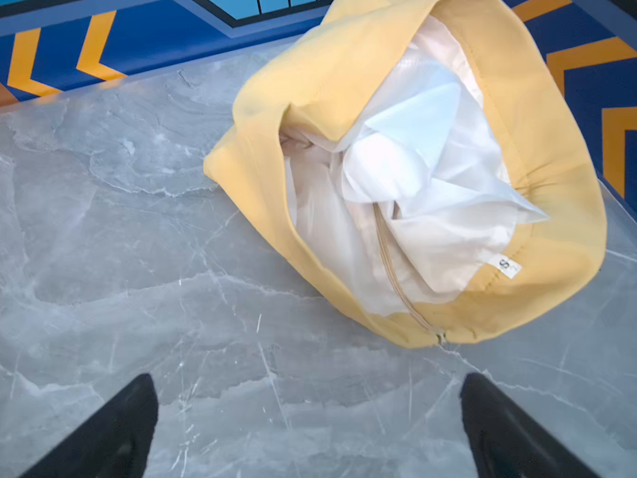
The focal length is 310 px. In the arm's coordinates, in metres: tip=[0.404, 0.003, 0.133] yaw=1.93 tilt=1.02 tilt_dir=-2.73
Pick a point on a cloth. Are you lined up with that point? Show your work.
Cloth: pixel (307, 99)
Where the gripper would land if lowered vertically: (323, 403)
Error right in the image ≈ -0.001 m
Error up in the image ≈ 0.168 m
Image right, in the arm's axes = (cos(yaw), sin(yaw)) = (cos(1.93), sin(1.93)) = (-0.352, 0.936)
Image up, in the arm's axes = (-sin(yaw), cos(yaw)) = (-0.936, -0.352)
Move = error right · image right + error up · image up = -0.001 · (-0.352, 0.936) + 0.168 · (-0.936, -0.352) = (-0.157, -0.060) m
New position = tip + move = (0.404, 0.003) + (-0.157, -0.060) = (0.247, -0.057) m
Distance to move = √((-0.157)² + (-0.060)²) = 0.168 m
Lined up (within 0.02 m)? 0.168 ≥ 0.02, so no
